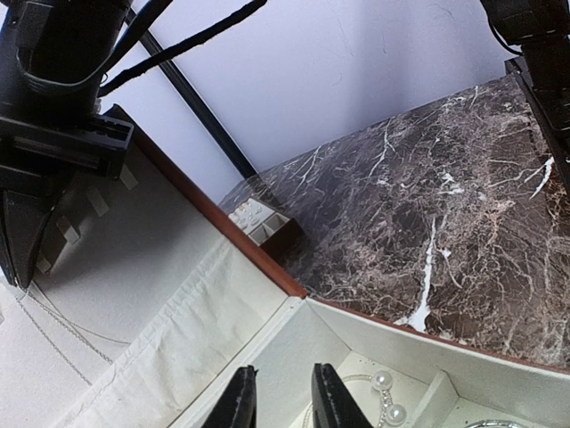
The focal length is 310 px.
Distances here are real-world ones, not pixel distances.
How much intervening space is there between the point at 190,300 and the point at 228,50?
2.253 feet

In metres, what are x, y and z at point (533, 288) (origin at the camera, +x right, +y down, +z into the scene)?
(0.150, 0.043, 0.131)

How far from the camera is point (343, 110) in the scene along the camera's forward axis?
0.63 meters

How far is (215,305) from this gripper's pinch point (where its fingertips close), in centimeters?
8.8

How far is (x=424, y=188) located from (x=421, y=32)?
35.2 centimetres

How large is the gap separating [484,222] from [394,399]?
0.480ft

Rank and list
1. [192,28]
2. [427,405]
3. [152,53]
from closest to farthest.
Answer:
[427,405]
[192,28]
[152,53]

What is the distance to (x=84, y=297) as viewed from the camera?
0.484ft

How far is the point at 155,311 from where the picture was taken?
0.530 feet

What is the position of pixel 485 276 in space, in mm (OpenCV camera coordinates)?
(135, 40, 163)

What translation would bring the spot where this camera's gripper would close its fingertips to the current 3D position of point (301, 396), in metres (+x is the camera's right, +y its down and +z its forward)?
(0.013, 0.062, 0.079)

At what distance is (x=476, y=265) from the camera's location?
17.5cm

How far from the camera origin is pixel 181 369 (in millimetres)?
157

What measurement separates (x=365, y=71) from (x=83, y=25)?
0.57 meters

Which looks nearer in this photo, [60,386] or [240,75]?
[60,386]

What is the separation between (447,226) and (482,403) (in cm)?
14.9

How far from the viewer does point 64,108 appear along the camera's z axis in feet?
0.32

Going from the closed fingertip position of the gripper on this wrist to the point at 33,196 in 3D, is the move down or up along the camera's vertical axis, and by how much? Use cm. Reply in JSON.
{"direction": "up", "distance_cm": 6.1}

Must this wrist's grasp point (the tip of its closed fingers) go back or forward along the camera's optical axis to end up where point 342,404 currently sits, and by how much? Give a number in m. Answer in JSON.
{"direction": "back", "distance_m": 0.027}

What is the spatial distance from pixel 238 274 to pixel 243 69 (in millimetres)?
651

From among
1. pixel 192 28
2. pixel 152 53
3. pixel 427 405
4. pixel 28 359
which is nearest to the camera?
pixel 427 405

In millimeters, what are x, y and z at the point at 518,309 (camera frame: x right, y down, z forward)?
(137, 54, 130)

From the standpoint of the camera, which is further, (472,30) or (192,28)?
(192,28)

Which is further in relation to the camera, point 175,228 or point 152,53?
point 152,53

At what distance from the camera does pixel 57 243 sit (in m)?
0.14

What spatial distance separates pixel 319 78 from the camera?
0.61 metres

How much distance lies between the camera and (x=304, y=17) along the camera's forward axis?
1.747ft
